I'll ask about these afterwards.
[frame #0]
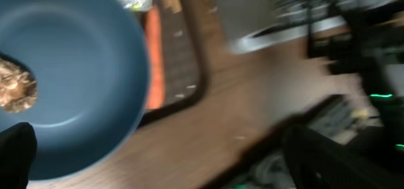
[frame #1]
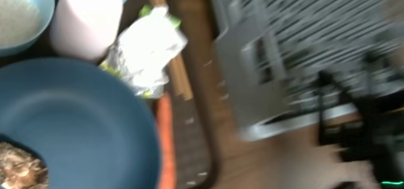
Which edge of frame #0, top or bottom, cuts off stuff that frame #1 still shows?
top

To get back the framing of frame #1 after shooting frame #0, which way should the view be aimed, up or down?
up

